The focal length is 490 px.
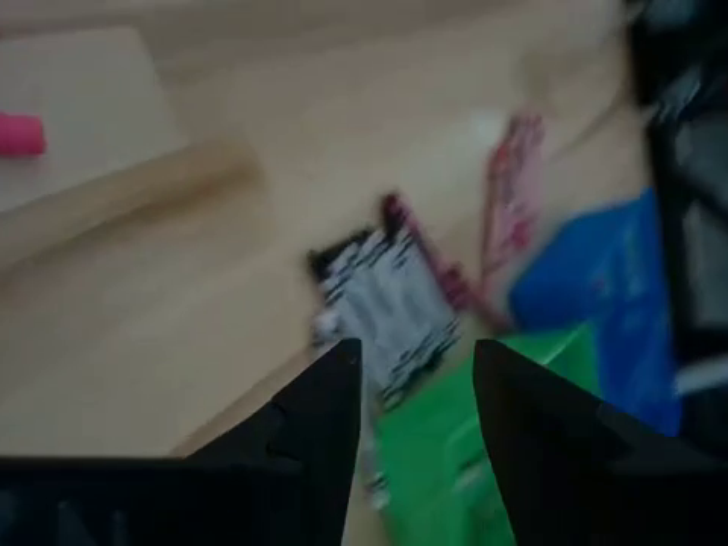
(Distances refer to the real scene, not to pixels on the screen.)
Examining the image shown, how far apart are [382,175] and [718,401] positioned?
736 mm

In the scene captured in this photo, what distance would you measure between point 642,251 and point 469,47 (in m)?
0.224

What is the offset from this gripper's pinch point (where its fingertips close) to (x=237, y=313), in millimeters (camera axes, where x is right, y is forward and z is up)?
(-62, 81, 5)

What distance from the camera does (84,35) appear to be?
15.2cm

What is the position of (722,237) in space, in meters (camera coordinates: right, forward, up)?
(0.473, 0.630, 0.047)

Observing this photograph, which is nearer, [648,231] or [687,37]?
[648,231]

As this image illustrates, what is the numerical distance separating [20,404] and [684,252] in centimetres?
68.5

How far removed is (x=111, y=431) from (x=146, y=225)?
68 millimetres

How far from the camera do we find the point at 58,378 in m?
0.148

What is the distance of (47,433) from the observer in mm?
146

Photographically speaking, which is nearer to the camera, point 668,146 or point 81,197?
point 81,197

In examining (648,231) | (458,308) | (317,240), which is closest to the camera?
(317,240)

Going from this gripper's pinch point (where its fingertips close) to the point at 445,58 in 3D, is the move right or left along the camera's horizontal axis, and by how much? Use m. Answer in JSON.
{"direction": "right", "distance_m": 0.034}

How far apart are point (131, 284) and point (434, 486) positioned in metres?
0.141

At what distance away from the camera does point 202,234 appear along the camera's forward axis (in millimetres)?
180

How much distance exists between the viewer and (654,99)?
0.533 m

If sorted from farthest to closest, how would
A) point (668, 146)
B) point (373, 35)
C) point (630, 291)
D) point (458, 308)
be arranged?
point (668, 146), point (630, 291), point (458, 308), point (373, 35)

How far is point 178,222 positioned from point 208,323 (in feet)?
0.125

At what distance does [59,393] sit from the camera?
14.8cm

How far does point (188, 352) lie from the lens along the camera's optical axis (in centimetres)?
17.7

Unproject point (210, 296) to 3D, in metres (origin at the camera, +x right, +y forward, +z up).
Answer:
(-0.057, 0.182, -0.009)

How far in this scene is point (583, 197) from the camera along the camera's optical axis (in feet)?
1.400

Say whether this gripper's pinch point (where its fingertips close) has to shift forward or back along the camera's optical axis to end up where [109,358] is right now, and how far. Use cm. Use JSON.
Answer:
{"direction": "forward", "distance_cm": 4.9}

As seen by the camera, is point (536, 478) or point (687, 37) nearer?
point (536, 478)

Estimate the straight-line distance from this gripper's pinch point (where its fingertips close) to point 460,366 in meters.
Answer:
0.188

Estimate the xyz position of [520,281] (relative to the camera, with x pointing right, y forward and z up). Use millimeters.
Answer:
(109, 338, -6)

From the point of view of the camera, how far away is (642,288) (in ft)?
1.339
